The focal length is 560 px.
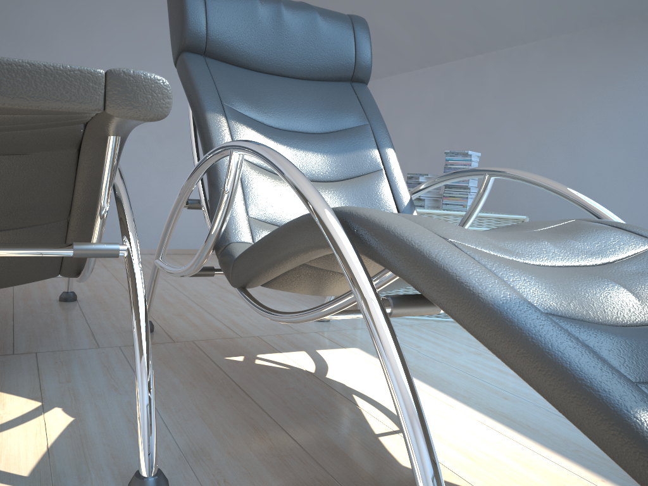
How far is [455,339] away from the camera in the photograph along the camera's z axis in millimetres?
2290

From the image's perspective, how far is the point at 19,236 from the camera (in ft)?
4.29

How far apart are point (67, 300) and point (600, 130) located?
272 cm

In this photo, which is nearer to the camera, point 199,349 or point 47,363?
point 47,363

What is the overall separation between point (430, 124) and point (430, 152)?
21cm

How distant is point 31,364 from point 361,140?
1241 millimetres

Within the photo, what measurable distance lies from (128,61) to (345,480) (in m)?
3.62

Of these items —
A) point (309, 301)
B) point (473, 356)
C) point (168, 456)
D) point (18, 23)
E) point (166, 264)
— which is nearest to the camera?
point (168, 456)

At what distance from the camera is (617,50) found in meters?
2.81

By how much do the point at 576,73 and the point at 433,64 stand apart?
3.99 ft

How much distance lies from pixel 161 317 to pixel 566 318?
1.92m

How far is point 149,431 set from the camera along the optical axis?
3.35ft

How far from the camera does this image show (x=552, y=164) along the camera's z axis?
3145mm

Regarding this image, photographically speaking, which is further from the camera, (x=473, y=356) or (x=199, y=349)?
(x=473, y=356)

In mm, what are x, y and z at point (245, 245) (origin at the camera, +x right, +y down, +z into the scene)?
(-201, 6, 1433)

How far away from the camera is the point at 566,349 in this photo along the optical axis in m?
0.60

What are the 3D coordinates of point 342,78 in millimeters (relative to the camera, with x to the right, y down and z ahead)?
(66, -607, 2068)

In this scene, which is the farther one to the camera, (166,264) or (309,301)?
(309,301)

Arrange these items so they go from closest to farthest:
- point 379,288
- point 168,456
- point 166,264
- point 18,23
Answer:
1. point 379,288
2. point 168,456
3. point 166,264
4. point 18,23

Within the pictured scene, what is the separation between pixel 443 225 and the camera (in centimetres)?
88

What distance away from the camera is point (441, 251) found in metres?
0.75

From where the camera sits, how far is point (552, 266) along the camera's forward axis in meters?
0.92

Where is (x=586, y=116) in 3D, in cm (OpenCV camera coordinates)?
(138, -67, 296)
